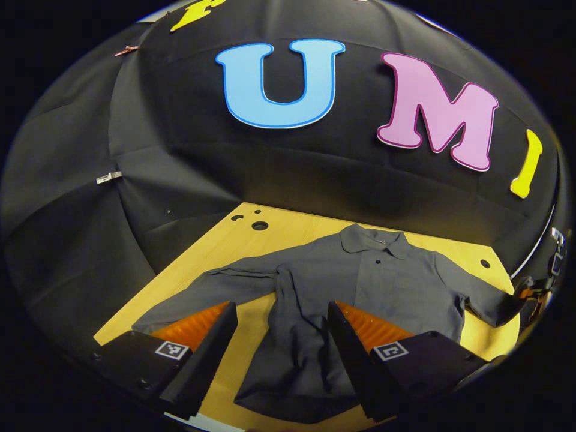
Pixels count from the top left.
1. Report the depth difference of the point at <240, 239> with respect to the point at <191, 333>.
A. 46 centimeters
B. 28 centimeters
A. 46 centimeters
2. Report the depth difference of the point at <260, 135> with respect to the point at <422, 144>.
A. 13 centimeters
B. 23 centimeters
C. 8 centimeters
A. 13 centimeters
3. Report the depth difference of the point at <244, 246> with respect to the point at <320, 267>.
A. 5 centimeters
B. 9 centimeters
B. 9 centimeters
